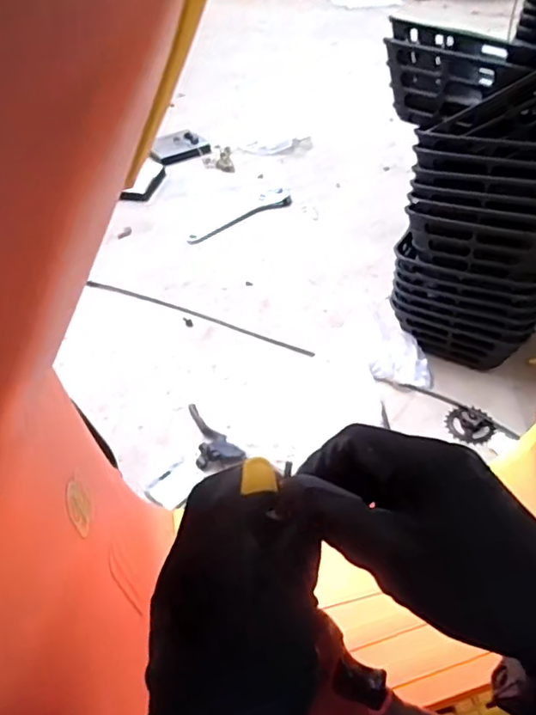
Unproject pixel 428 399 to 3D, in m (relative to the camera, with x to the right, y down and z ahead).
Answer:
(0.309, 0.080, 1.088)

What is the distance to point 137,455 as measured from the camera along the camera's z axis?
3.274 feet

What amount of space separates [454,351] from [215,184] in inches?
38.17

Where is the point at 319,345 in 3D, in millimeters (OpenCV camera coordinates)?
(105, -24, 1153)

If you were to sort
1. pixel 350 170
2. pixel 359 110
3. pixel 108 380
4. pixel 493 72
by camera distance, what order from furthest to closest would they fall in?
pixel 359 110 → pixel 350 170 → pixel 108 380 → pixel 493 72

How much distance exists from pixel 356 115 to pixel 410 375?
1.37 m

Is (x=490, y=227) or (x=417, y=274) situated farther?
(x=417, y=274)

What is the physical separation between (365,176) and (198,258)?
2.173 ft

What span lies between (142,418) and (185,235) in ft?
2.03

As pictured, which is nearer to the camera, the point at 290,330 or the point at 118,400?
the point at 118,400

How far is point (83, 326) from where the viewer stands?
1.20m

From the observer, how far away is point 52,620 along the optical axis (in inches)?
12.99

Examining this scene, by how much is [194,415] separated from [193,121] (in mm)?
1382

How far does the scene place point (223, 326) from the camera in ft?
4.03

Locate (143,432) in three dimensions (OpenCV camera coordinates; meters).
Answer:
(-0.230, 0.138, 1.038)

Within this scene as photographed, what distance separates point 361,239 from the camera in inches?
58.41

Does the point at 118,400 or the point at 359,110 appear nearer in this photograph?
the point at 118,400

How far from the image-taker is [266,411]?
3.504ft

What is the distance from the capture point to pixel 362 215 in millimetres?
1589

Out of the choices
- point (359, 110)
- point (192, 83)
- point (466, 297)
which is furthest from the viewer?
point (192, 83)

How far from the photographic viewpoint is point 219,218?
1.58 m

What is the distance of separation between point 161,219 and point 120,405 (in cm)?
68.7

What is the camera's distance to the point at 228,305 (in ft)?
4.24
